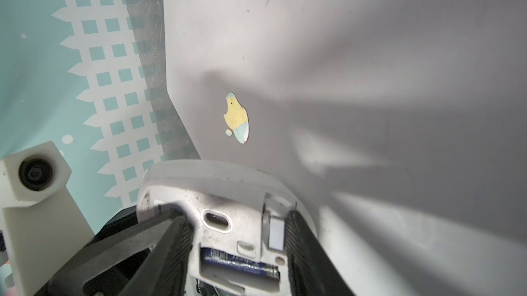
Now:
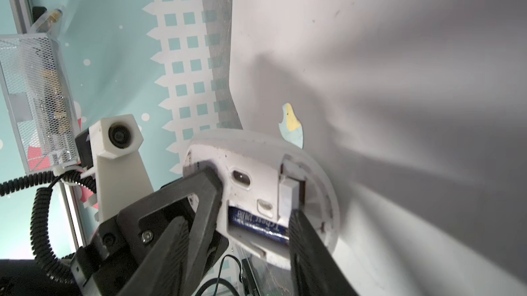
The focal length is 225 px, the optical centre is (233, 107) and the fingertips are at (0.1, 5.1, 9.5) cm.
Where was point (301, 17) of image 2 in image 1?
[236, 9]
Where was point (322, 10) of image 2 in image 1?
[255, 0]
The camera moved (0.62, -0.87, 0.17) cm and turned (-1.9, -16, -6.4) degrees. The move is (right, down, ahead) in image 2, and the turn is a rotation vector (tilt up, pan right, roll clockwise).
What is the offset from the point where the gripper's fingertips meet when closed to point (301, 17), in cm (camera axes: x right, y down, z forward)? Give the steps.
Match in image 1: (236, 9)
Lens distortion: small, but non-square pixels can throw off triangulation
Estimated depth ≈ 10.9 cm
Right of the camera ≈ 3.3 cm
Down from the camera ≈ -4.1 cm
From the fingertips = (right, down, depth) - fingertips = (3.3, -4.1, 10.9) - (0.1, 5.1, 9.5) = (3.2, -9.2, 1.4) cm
Would the fingertips close on that exact spot? no
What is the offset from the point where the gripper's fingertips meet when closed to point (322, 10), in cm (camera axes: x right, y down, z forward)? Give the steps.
Match in image 1: (255, 0)
Lens distortion: small, but non-square pixels can throw off triangulation
Estimated depth ≈ 9.3 cm
Right of the camera ≈ 3.7 cm
Down from the camera ≈ -3.7 cm
From the fingertips = (right, down, depth) - fingertips = (3.7, -3.7, 9.3) - (0.1, 5.1, 9.5) = (3.6, -8.8, -0.2) cm
Would the fingertips close on that exact spot? no
